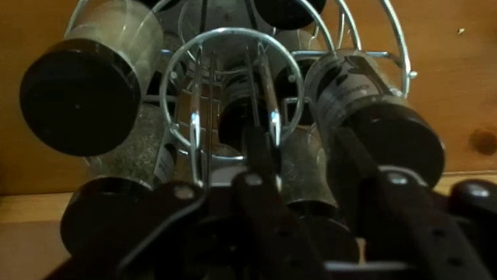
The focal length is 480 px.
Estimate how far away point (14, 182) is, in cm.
44.9
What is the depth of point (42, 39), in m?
0.392
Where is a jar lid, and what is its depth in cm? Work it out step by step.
Position in the image: (81, 88)
Edge pixels: (40, 57), (123, 140)
Span in the image = √((123 - 40)² + (140 - 57)²) = 117 px
True span ≈ 4.3 cm
Distance from the camera = focal length × true span / span in the image = 480 × 4.3 / 117 = 17.6 cm
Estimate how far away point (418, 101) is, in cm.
41.7
